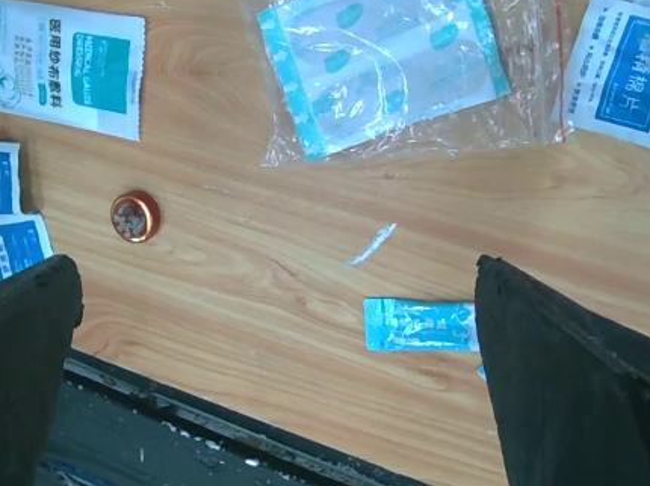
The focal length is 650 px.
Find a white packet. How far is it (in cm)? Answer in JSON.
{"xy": [59, 55], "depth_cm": 31.9}
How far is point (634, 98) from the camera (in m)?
0.236
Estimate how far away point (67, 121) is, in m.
0.330
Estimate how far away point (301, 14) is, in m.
0.268
